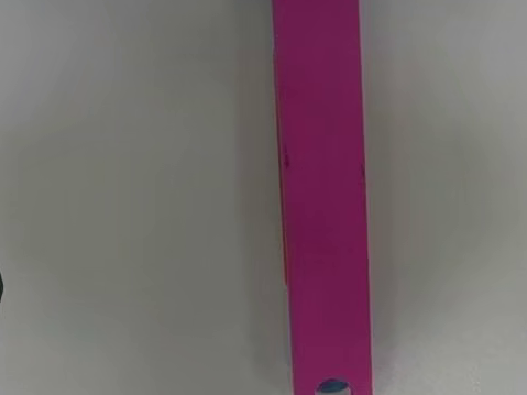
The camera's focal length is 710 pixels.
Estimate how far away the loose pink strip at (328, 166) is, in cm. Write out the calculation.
Physical span ≈ 2.0 cm
Edge pixels: (281, 169), (364, 165)
Apparent span = √((364 − 281)² + (169 − 165)²) = 83 px
Depth = focal length × physical span ÷ apparent span = 710 × 2.0 ÷ 83 = 17.1 cm
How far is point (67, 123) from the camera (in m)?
0.183
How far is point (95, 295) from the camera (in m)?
0.190
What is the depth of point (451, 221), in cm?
18.4
